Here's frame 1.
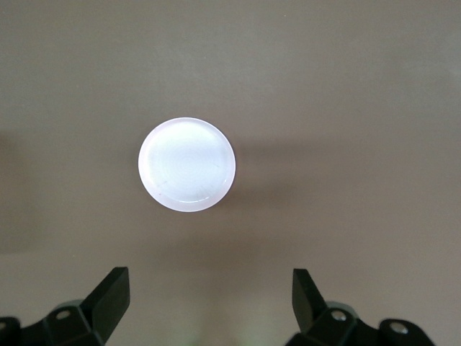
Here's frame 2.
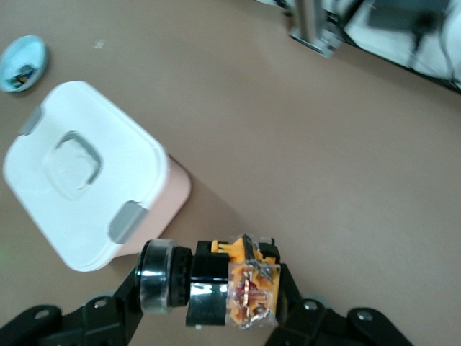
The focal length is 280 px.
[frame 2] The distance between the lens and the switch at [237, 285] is 125 mm.
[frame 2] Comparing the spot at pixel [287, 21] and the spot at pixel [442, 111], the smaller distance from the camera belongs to the spot at pixel [442, 111].
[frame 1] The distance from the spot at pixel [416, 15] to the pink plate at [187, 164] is 499 mm.
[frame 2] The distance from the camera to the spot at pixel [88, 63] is 762 mm.
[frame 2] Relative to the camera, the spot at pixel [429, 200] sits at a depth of 438 mm.
